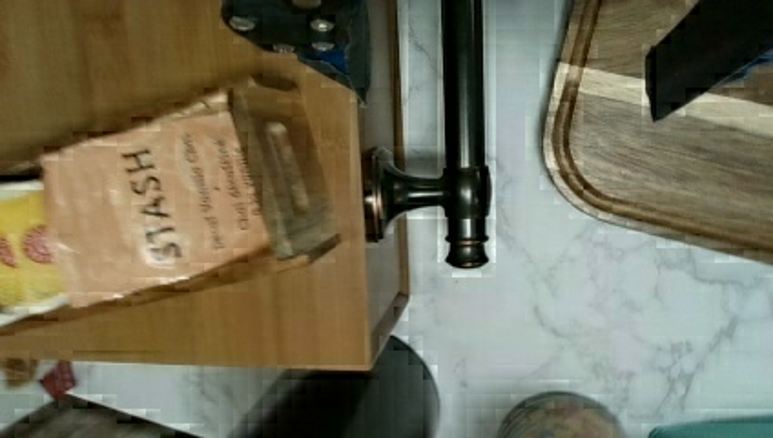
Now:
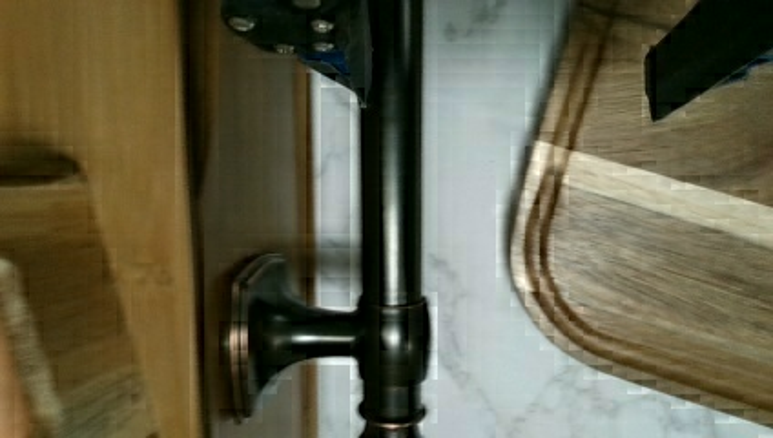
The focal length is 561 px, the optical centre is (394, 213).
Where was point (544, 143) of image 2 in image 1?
[564, 64]
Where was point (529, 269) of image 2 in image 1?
[556, 154]
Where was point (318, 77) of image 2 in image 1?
[399, 30]
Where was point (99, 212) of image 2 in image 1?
[306, 109]
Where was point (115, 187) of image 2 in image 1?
[314, 94]
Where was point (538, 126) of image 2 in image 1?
[559, 54]
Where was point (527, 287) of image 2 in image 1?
[555, 167]
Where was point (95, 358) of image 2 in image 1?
[315, 185]
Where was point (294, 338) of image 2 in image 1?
[407, 194]
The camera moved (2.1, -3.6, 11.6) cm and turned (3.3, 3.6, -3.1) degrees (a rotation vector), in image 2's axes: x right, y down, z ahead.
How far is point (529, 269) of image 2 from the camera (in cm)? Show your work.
Same point in image 1: (556, 154)
Lens distortion: small
Corrected for the turn = (556, 154) rotated by (-3.3, -3.6, 3.1) degrees = (520, 195)
Shift in y = 195 - 269 = -74 px
Pixels from centre = 195 - 213 = -18 px
Depth = (focal length × move down - pixels from centre × move ahead) / shift = (561 × (-3.6) - (-18) × 11.6) / (-74) = (-2019.6 - (-208.8)) / (-74) = -1810.8 / (-74) = 24.5 cm
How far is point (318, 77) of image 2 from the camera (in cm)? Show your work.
Same point in image 1: (399, 30)
Lens distortion: small
Corrected for the turn = (399, 30) rotated by (-3.3, -3.6, 3.1) degrees = (373, 65)
Shift in x = 373 - 318 = 55 px
Pixels from centre = 373 - 394 = -21 px
Depth = (focal length × move right - pixels from centre × move ahead) / shift = (561 × 2.1 - (-21) × 11.6) / 55 = (1178.1 - (-243.6)) / 55 = 1421.7 / 55 = 25.8 cm
